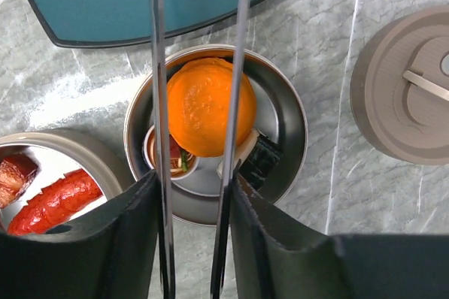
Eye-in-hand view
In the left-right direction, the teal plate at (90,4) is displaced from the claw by 3 inches left.
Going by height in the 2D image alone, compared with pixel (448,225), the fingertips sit higher.
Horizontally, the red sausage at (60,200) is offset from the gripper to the left.
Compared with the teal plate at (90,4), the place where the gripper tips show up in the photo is lower.
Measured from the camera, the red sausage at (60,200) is 8 inches away.
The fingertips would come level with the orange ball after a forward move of 2 inches.
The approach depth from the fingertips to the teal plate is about 5 inches.
